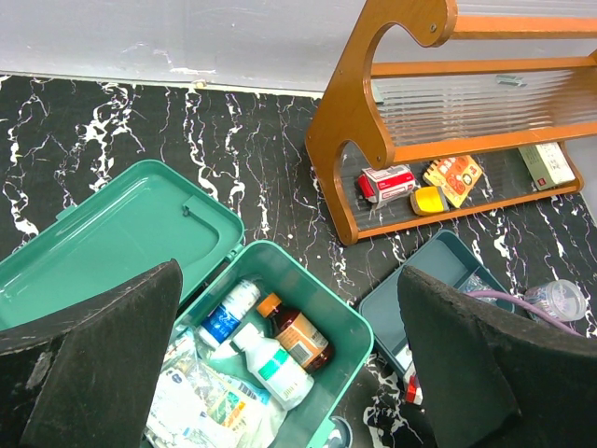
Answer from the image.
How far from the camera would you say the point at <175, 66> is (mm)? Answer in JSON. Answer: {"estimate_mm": 565}
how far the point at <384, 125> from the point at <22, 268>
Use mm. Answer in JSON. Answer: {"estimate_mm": 394}
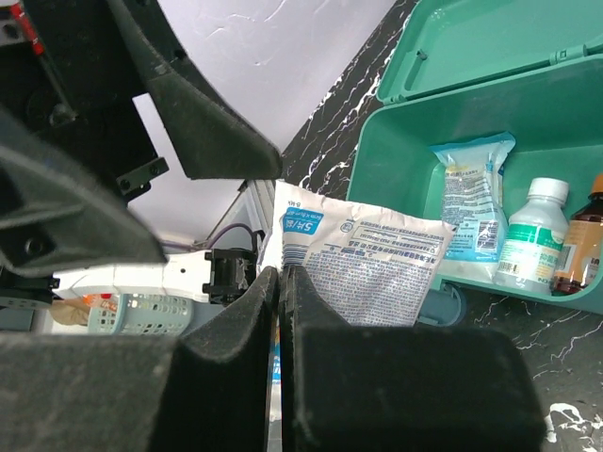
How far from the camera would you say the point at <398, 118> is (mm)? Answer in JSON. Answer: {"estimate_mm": 369}
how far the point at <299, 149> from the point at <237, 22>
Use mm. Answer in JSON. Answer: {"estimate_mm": 231}
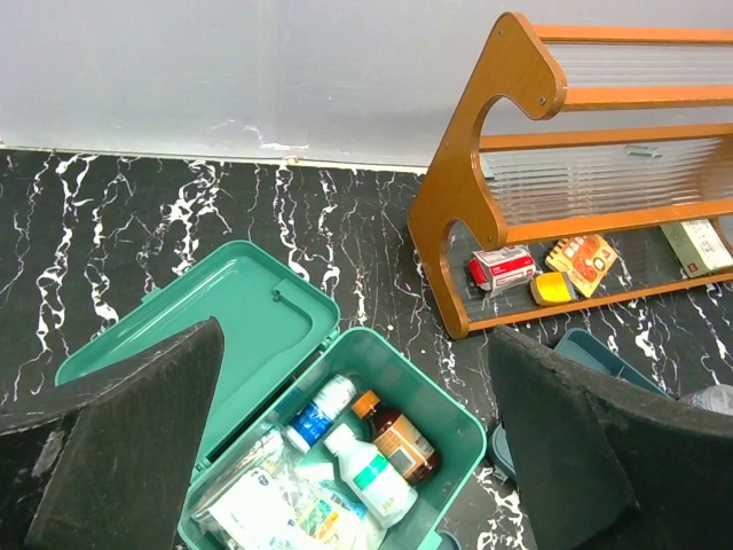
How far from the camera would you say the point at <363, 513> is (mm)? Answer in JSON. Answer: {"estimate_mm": 424}
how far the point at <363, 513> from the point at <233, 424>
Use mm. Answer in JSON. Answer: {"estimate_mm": 167}
